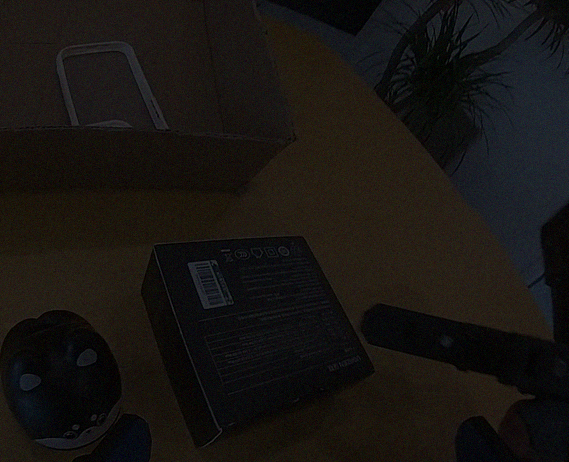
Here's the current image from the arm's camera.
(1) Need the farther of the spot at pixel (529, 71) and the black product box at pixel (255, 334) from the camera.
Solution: The spot at pixel (529, 71) is further.
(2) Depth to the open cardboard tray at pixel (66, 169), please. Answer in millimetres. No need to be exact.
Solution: Maybe 215 millimetres.
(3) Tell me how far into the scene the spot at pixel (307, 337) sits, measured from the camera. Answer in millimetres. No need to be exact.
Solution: Roughly 185 millimetres.
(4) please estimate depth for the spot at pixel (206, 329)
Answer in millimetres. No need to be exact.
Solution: The camera is 163 millimetres from the spot at pixel (206, 329).
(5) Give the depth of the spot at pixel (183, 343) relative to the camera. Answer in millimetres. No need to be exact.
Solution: Around 155 millimetres.
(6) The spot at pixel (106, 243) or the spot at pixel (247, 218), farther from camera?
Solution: The spot at pixel (247, 218) is farther.
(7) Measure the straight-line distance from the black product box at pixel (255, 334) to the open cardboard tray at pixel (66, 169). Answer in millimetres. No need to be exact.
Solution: roughly 168 millimetres
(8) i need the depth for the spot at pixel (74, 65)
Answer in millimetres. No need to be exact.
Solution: Estimated at 264 millimetres.
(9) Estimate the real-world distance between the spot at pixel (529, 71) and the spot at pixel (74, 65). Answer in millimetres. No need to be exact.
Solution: It comes to 1838 millimetres.
